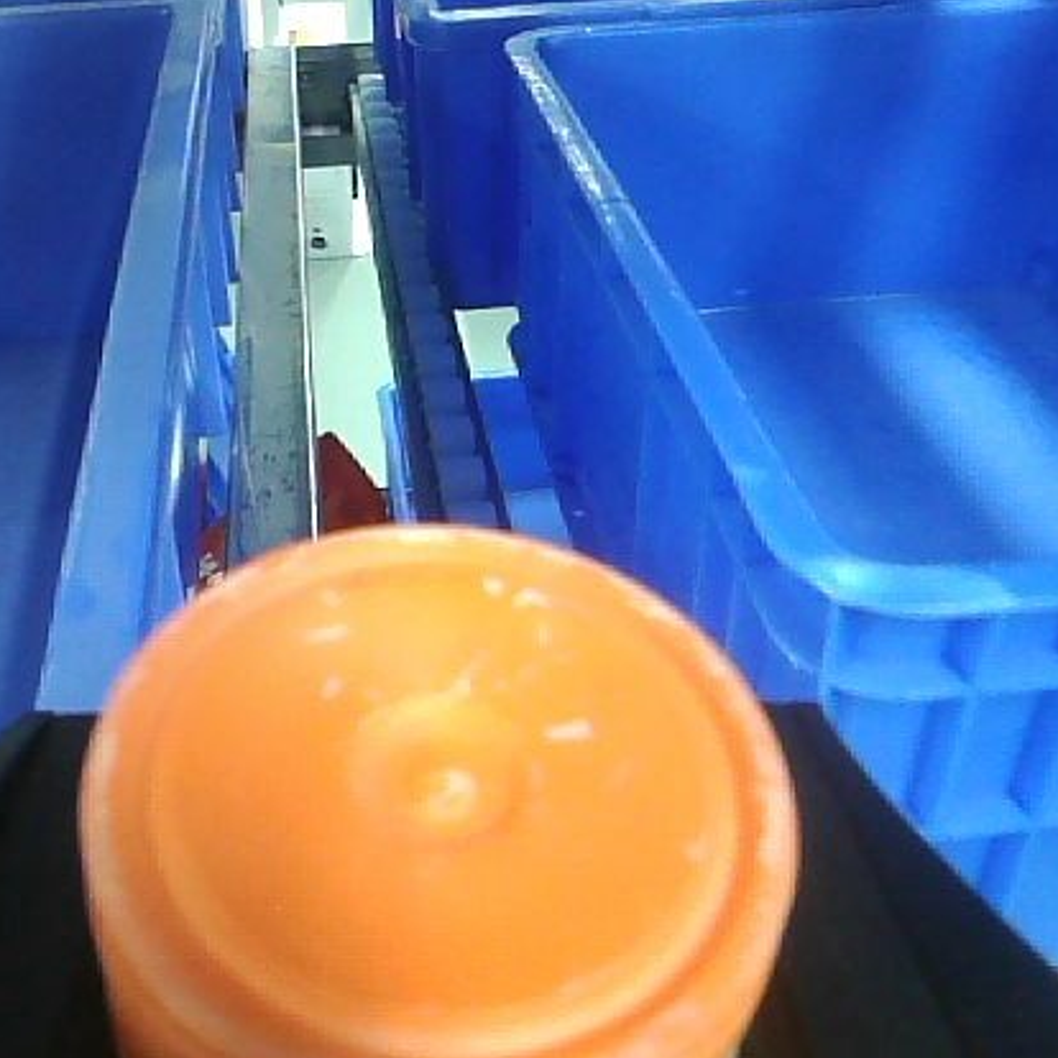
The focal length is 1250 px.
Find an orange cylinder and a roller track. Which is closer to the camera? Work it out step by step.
Orange cylinder: at (440, 767), depth: about 8.2 cm
Roller track: at (430, 359), depth: about 65.1 cm
Comparison: 8.2 < 65.1
Closer: orange cylinder
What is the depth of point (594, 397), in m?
0.475
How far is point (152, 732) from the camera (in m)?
0.085
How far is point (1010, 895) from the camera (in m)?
0.327
